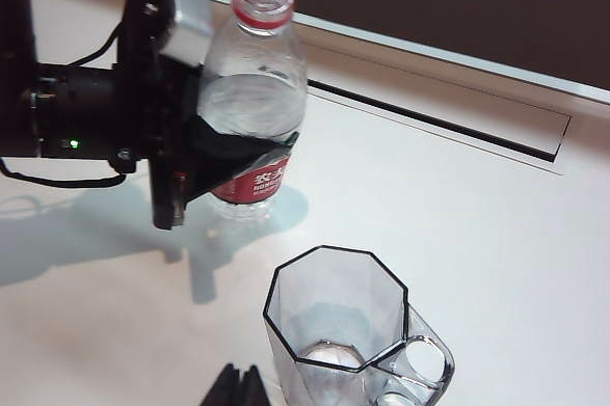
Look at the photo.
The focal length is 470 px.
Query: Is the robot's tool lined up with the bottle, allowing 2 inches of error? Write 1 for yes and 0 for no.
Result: 1
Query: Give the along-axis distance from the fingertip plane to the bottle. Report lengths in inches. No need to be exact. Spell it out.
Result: Eight inches
